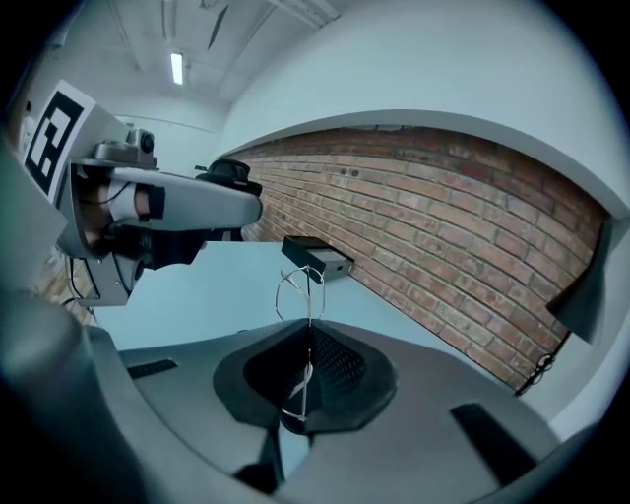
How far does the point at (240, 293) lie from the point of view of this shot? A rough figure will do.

Approximately 0.35m

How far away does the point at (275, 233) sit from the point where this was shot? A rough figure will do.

Approximately 1.10m

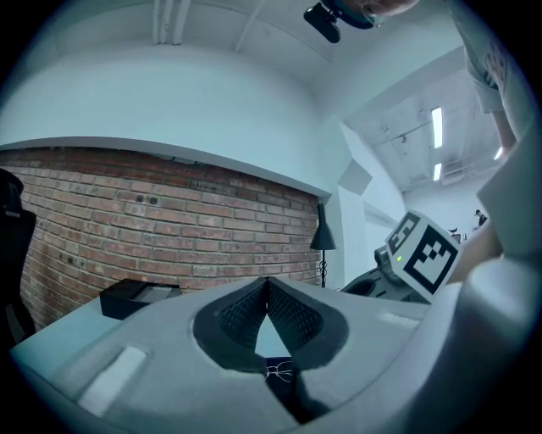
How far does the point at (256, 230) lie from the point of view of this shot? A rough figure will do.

Approximately 0.70m

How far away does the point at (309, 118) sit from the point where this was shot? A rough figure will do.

Approximately 1.04m

